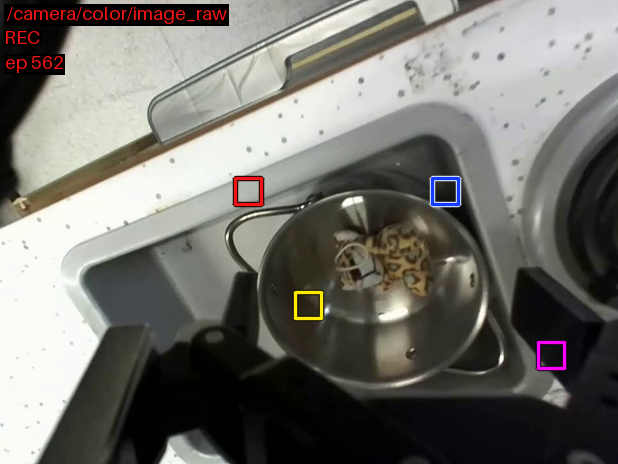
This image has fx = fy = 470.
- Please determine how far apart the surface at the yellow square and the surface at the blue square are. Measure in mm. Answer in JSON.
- {"value_mm": 112}
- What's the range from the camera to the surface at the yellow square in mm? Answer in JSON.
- {"value_mm": 305}
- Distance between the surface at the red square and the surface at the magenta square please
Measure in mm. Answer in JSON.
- {"value_mm": 167}
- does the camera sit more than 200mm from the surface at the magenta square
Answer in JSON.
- {"value": false}
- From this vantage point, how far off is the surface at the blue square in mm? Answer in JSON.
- {"value_mm": 266}
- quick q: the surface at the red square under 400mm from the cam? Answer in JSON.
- {"value": true}
